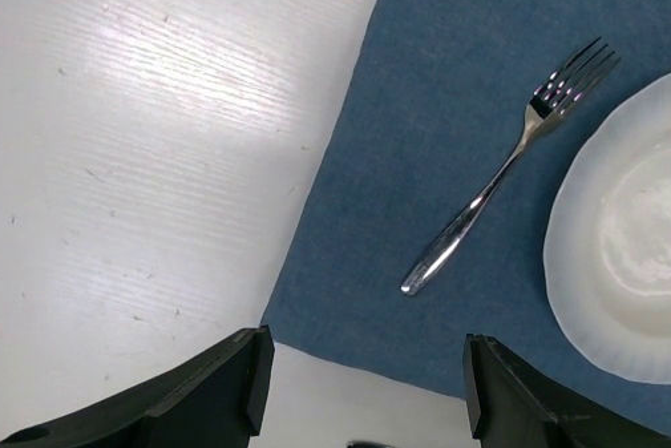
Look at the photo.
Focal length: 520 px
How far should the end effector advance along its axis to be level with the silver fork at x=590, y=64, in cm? Roughly 22.0 cm ahead of the tips.
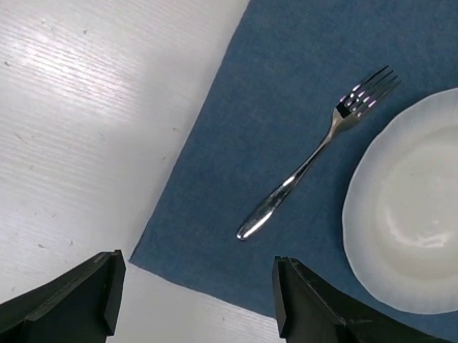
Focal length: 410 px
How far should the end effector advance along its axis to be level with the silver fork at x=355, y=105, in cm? Roughly 21.7 cm ahead of the tips.
